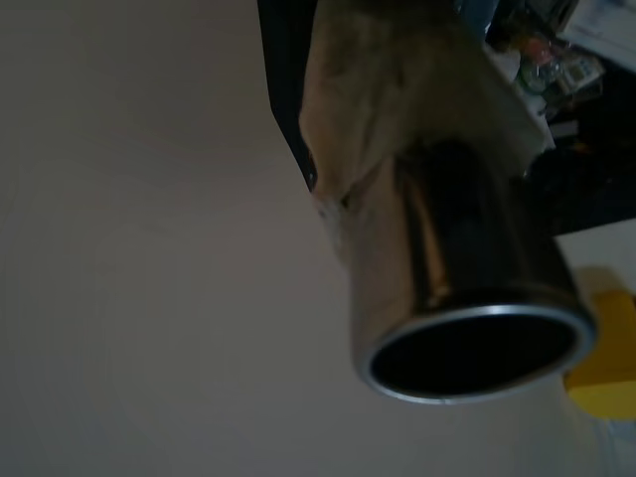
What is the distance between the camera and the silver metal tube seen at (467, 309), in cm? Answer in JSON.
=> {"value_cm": 4.6}
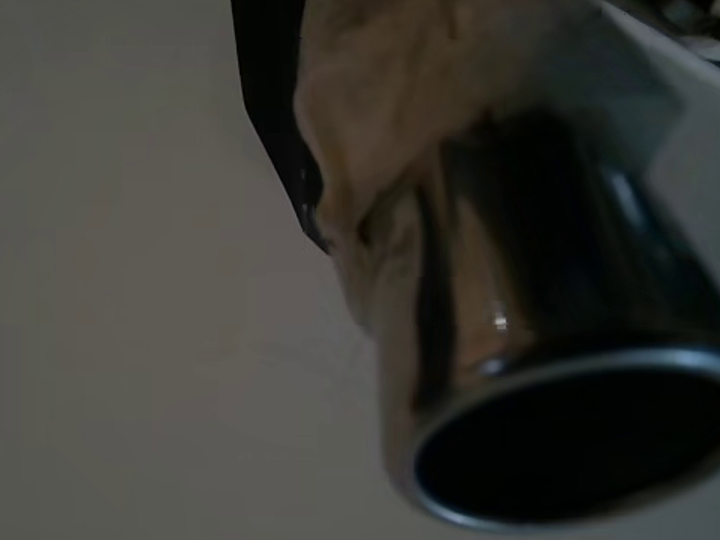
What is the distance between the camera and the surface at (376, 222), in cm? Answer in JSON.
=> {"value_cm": 6.8}
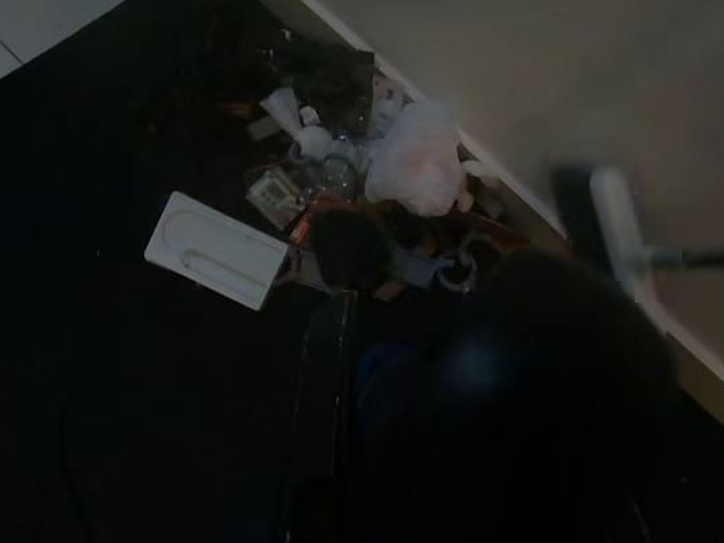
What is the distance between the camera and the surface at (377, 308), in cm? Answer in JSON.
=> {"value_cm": 66.9}
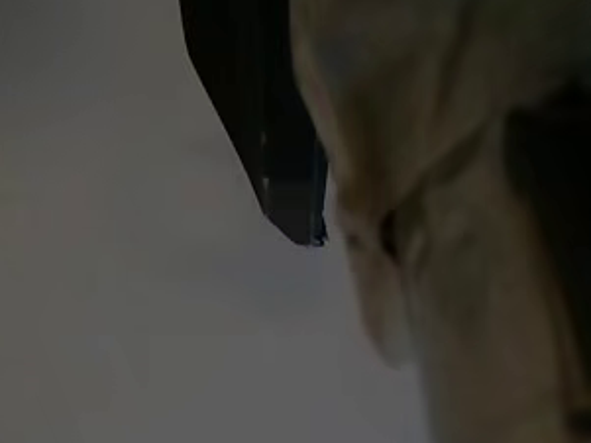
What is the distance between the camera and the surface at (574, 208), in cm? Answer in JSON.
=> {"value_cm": 5.9}
